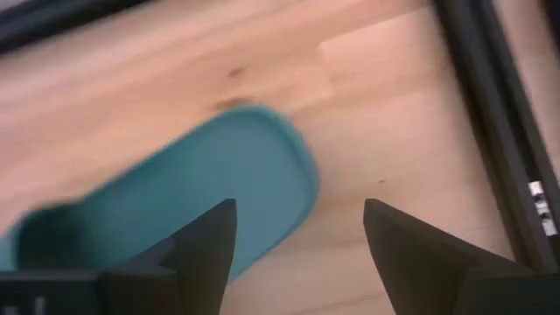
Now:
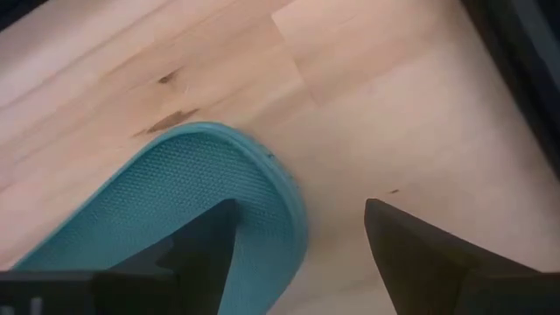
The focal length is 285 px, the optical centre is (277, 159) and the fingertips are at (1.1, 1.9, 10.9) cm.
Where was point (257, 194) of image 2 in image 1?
[286, 166]
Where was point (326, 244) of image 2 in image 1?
[326, 213]
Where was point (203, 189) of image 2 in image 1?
[249, 156]
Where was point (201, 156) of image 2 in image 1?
[252, 132]
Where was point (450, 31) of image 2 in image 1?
[439, 78]
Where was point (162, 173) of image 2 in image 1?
[220, 139]
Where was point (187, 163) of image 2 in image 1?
[241, 135]
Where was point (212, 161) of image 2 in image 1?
[259, 137]
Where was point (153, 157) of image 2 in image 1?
[216, 126]
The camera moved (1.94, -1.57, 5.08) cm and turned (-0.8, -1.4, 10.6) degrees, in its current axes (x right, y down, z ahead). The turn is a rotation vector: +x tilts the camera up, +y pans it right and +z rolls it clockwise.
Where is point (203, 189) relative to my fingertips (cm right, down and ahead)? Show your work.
In image 1: (249, 156)
Lens distortion: small
Without the rotation = (249, 156) rotated by (0.8, 1.4, -10.6) degrees = (256, 157)
Disparity in x = 256 − 203 = 53 px
Pixels from centre = 256 − 277 = -21 px
Depth = (focal length × move right − pixels from centre × move ahead) / disparity = (285 × 1.94 − (-21) × 5.08) / 53 = (552.9 − (-106.68)) / 53 = 659.58 / 53 = 12.4 cm
Right of the camera = (x − centre x) × depth / focal length = (203 − 277) × 12.4 / 285 = -3.2 cm
Down from the camera = (y − centre y) × depth / focal length = (189 − 159) × 12.4 / 285 = 1.3 cm
Offset = (right, down, depth) − fingertips = (-3.2, 1.3, 12.4) − (1.1, 1.9, 10.9) = (-4.3, -0.6, 1.5) cm
Between the fingers? no
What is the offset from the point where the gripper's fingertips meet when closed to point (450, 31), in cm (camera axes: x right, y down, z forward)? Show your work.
In image 1: (439, 78)
Lens distortion: small
Without the rotation = (439, 78) rotated by (0.8, 1.4, -10.6) degrees = (431, 43)
Disparity in x = 431 − 450 = -19 px
Pixels from centre = 431 − 277 = 154 px
Depth = (focal length × move right − pixels from centre × move ahead) / disparity = (285 × 1.94 − 154 × 5.08) / (-19) = (552.9 − 782.32) / (-19) = -229.42 / (-19) = 12.1 cm
Right of the camera ≈ 7.5 cm
Down from the camera ≈ -5.5 cm
Offset = (right, down, depth) − fingertips = (7.5, -5.5, 12.1) − (1.1, 1.9, 10.9) = (6.4, -7.4, 1.2) cm
Between the fingers? no
